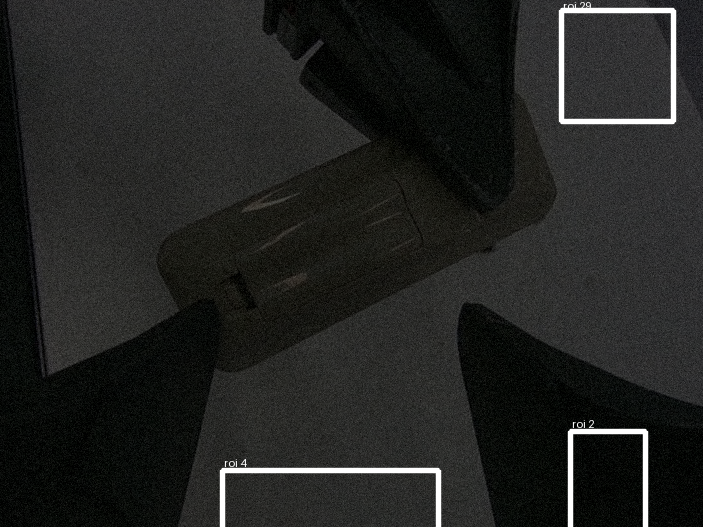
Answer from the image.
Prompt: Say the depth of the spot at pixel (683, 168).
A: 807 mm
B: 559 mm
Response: B

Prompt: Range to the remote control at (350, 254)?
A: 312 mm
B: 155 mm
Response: B

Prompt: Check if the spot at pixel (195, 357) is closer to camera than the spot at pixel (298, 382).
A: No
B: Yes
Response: B

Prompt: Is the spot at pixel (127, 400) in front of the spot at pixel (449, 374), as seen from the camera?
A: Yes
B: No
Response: A

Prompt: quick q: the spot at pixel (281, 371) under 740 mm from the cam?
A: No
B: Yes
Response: B

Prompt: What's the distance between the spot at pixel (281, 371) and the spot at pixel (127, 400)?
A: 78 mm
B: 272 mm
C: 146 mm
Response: B

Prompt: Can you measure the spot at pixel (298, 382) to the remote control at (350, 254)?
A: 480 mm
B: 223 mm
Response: B

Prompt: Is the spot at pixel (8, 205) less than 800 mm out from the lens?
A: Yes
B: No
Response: A

